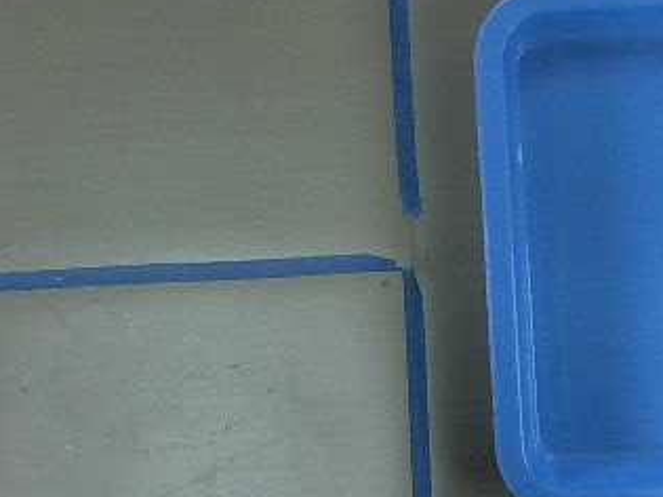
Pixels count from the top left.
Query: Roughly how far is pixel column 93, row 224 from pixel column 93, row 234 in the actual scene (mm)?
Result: 6
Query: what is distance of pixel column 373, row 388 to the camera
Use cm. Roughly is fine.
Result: 52
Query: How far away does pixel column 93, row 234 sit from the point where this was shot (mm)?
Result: 528
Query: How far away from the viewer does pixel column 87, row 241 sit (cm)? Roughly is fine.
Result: 53
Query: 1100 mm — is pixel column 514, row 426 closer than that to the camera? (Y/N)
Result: Y
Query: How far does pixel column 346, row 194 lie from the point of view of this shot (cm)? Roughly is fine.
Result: 52
